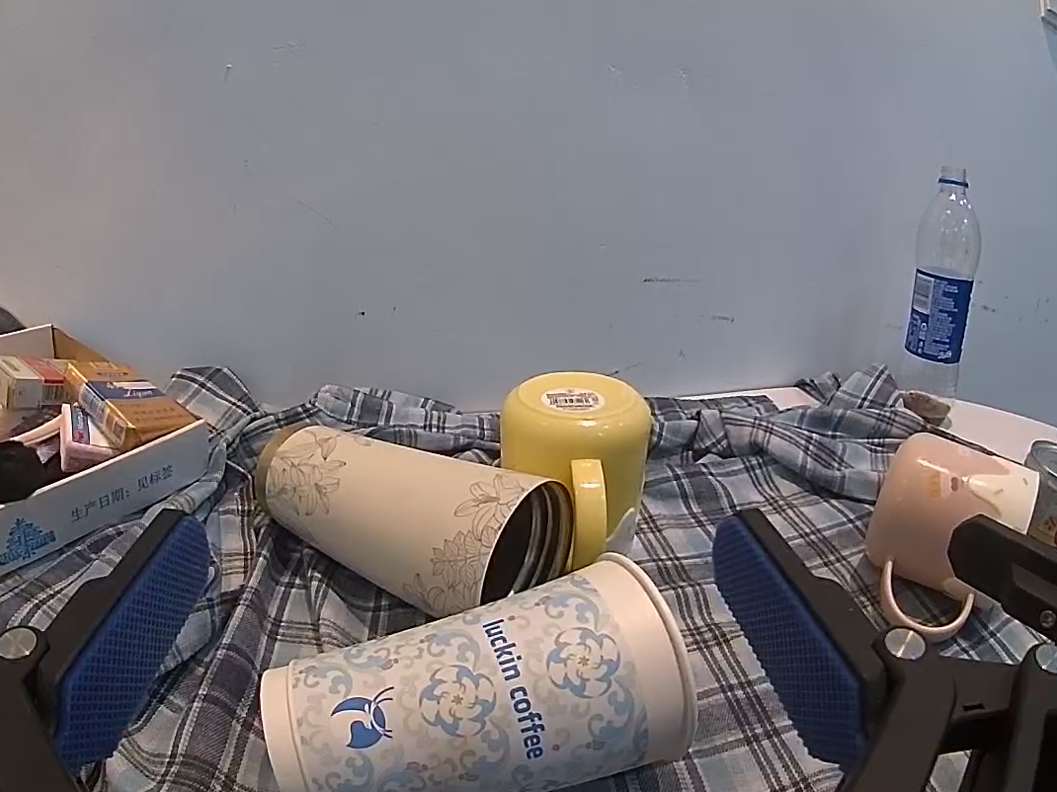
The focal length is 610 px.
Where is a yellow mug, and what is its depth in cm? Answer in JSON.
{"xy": [577, 440], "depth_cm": 29.5}
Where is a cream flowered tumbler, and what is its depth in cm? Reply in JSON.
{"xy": [414, 519], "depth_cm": 25.8}
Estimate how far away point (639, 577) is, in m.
0.188
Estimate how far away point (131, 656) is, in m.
0.076
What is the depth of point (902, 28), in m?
0.459
